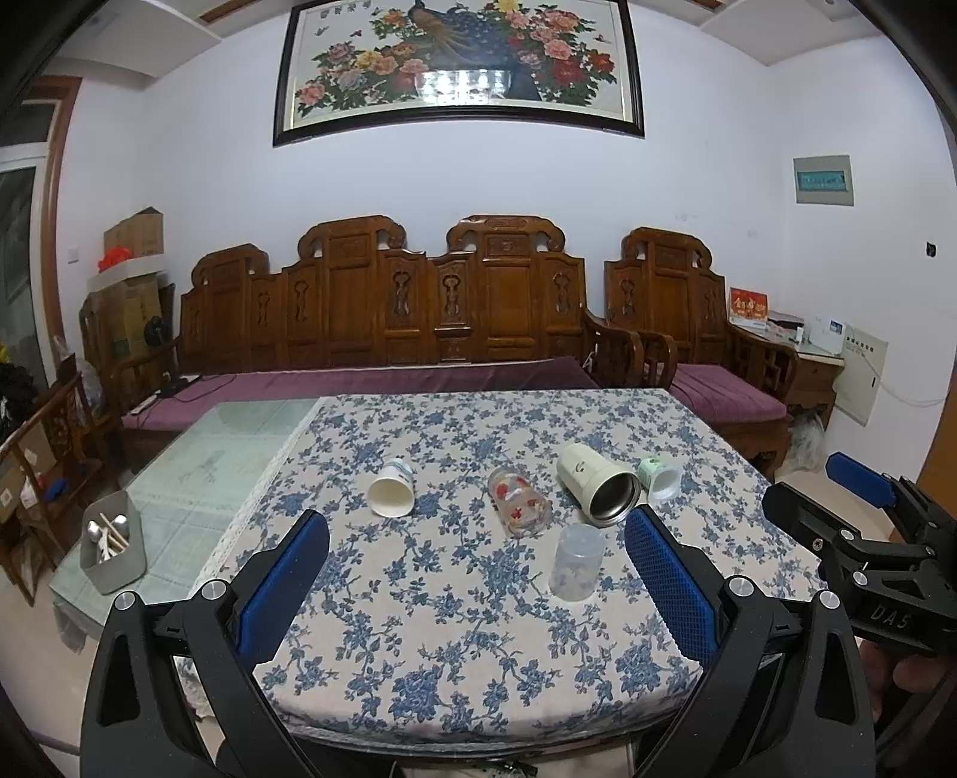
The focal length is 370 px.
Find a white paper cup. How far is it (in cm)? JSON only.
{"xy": [390, 495], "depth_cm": 52.4}
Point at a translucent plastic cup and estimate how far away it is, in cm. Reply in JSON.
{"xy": [579, 552], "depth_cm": 36.2}
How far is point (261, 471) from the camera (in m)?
0.63
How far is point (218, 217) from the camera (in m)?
1.39
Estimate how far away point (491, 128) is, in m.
1.32
